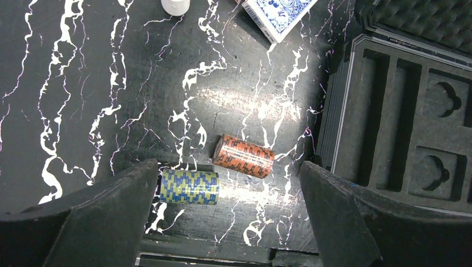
(1) I want to know the distance between the gripper fingertips and the blue-and-yellow roll at (x=189, y=187). Roughly is fine. Use a full sentence.
Solution: Measured at the fingertips, my distance to the blue-and-yellow roll at (x=189, y=187) is 14 centimeters.
(2) How far away along the pointing direction is the orange-and-black roll at (x=240, y=156) from the gripper fingertips? Roughly is fine. Use a full sentence.
Solution: The forward distance from the fingertips along the approach axis to the orange-and-black roll at (x=240, y=156) is 8 centimeters.
(3) In this wrist-cam shot, is the orange-and-black roll at (x=240, y=156) on the left or the right side of the fingers? Use a full sentence.
Solution: Aligning the TCP with the orange-and-black roll at (x=240, y=156) requires a shift to the right.
